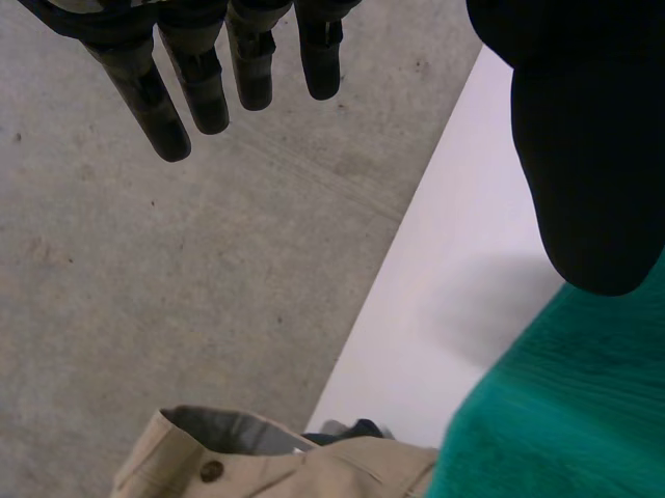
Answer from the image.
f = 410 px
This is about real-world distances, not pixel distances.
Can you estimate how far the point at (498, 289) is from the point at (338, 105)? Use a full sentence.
The direct distance between the point at (338, 105) and the point at (498, 289) works out to 378 millimetres.
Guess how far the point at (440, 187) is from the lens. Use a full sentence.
The picture puts the point at (440, 187) at a depth of 514 millimetres.
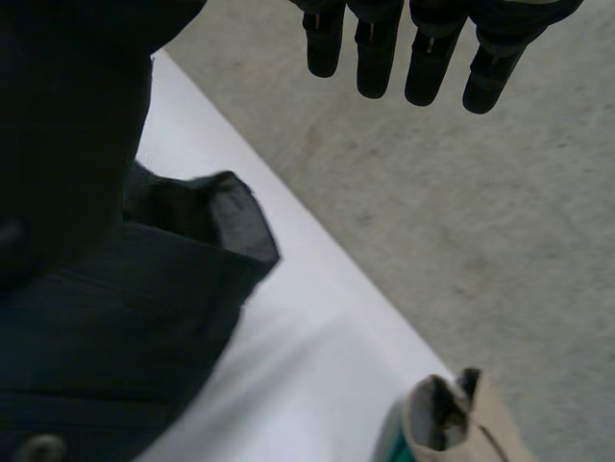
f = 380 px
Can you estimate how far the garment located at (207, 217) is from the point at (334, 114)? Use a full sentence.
The direct distance between the point at (334, 114) and the garment located at (207, 217) works out to 459 millimetres.
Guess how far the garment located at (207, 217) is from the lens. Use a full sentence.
The picture puts the garment located at (207, 217) at a depth of 322 millimetres.
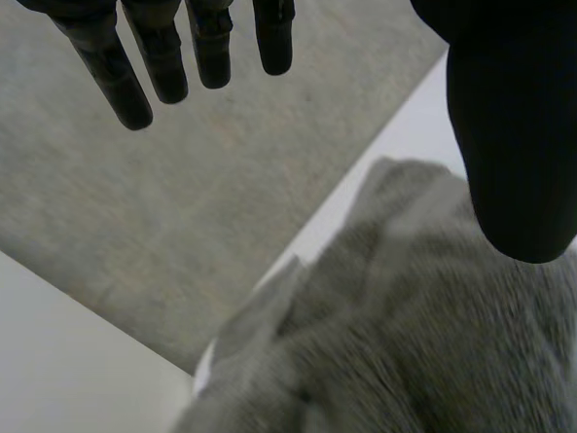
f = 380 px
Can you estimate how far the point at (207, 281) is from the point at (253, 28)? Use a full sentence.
The direct distance between the point at (253, 28) and the point at (207, 281) works out to 309 millimetres.
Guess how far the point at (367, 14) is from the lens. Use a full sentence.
The picture puts the point at (367, 14) at a depth of 480 millimetres.
